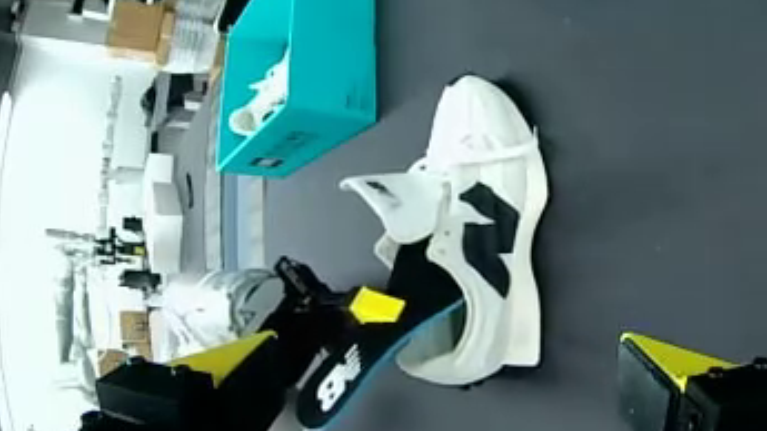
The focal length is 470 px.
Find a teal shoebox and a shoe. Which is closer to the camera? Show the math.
Teal shoebox: at (310, 14), depth ≈ 60.3 cm
Shoe: at (472, 196), depth ≈ 39.9 cm
Depths: 39.9 < 60.3
Closer to the camera: shoe
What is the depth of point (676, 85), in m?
0.332
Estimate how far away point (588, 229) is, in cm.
38.4
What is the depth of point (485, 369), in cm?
37.5
